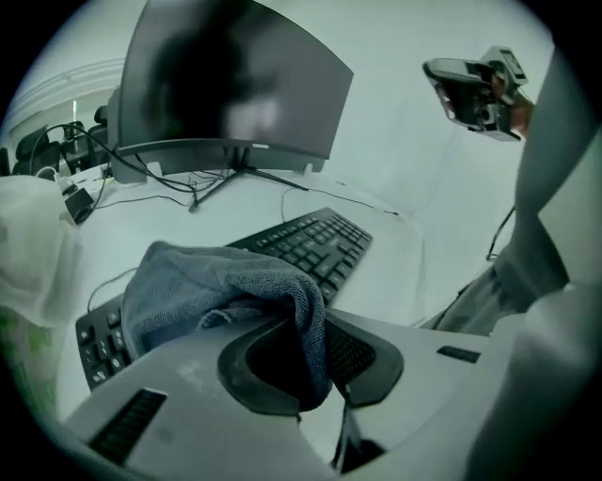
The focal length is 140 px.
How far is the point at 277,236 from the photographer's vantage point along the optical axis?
0.199 metres

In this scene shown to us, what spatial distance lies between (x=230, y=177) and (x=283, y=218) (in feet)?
0.663

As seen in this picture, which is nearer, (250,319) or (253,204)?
(250,319)

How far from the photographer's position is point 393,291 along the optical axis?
0.674 ft

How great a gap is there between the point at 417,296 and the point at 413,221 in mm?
593

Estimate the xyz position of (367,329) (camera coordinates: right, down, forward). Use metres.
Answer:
(0.036, 0.051, 0.068)

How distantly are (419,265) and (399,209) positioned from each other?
50.9 centimetres

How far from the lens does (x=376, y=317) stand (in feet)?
0.532

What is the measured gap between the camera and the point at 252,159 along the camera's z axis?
416mm

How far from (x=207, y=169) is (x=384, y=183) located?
0.819 meters

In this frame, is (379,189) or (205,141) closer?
(205,141)

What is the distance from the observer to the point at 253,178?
1.368 feet

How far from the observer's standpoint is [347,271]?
19.0cm

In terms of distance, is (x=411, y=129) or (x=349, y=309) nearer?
(x=349, y=309)

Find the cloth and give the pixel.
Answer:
(226, 287)

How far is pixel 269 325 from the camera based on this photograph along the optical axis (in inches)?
2.94

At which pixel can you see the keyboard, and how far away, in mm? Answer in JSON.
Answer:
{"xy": [309, 245], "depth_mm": 205}

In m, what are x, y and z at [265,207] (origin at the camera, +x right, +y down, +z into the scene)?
(-0.080, -0.071, 0.299)

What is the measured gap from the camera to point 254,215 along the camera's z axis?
10.40 inches
